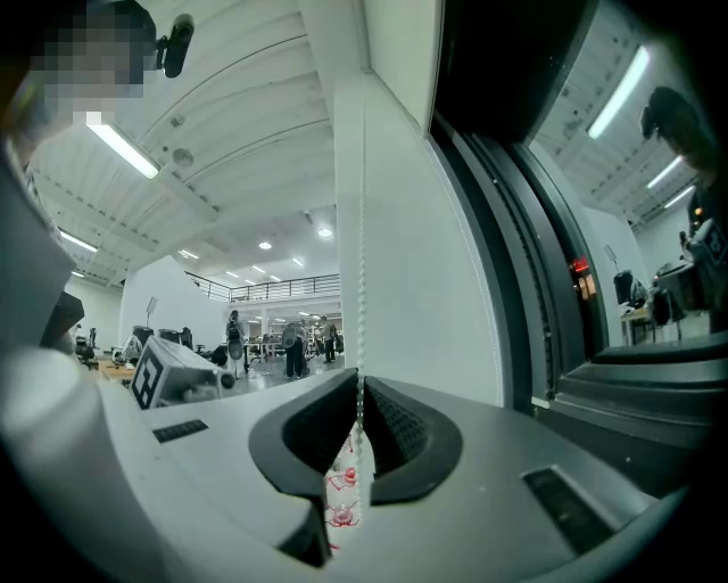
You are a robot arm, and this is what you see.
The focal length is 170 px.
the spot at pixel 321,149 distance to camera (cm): 128.0
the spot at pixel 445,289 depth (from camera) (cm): 25.0
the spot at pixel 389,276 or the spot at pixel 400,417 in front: spot at pixel 400,417
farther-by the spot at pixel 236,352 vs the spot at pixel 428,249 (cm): 279.8
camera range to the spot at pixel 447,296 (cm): 24.8
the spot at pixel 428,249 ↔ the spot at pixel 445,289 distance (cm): 7.1
